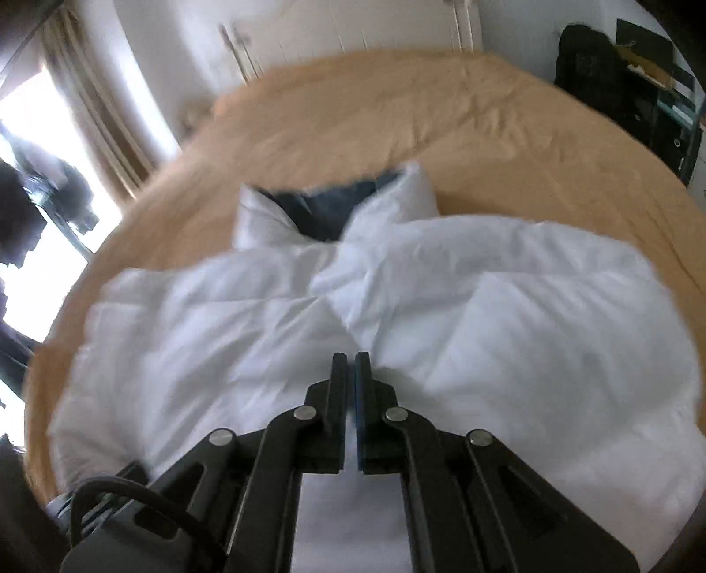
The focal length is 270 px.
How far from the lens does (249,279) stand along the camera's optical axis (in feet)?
0.560

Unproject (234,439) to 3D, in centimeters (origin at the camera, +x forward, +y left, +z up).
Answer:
(6.1, 3.2, -4.1)

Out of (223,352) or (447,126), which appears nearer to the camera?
(223,352)

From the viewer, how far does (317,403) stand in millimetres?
85

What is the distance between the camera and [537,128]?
0.315 m

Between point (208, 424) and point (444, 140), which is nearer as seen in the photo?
point (208, 424)

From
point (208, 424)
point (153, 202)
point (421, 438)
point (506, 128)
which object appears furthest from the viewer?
point (153, 202)

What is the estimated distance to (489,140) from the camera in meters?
0.308

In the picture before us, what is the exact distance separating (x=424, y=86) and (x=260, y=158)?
1.665 feet

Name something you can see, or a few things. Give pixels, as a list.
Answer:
- curtained bright window (51, 110)

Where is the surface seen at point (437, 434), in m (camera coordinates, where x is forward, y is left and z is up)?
(0.066, -0.024, -0.041)

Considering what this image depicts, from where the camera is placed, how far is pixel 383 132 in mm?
394

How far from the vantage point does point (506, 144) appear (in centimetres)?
29.4

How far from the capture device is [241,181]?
0.415 meters

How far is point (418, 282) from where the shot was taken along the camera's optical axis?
0.141 metres

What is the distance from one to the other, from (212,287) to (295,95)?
95.6 centimetres

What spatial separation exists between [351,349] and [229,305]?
87 millimetres

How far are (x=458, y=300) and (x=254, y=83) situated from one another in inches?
64.83
